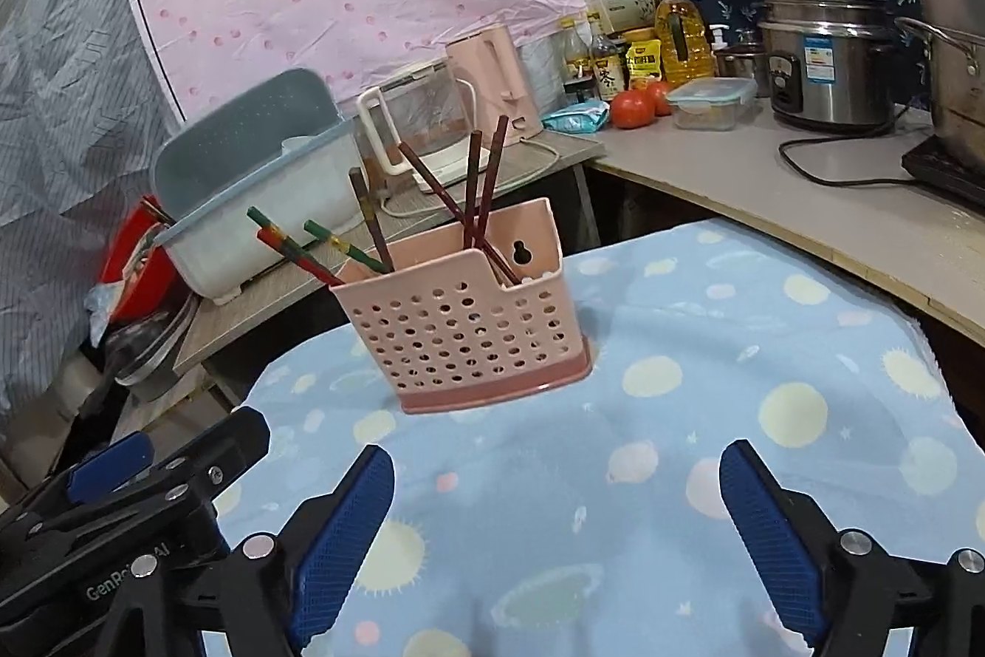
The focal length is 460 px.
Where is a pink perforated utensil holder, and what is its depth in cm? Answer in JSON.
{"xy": [450, 337], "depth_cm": 36.1}
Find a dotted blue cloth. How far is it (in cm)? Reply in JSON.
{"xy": [557, 618], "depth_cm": 23.5}
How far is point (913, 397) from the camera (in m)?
0.276
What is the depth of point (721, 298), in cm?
43.0
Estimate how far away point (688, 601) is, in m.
0.223
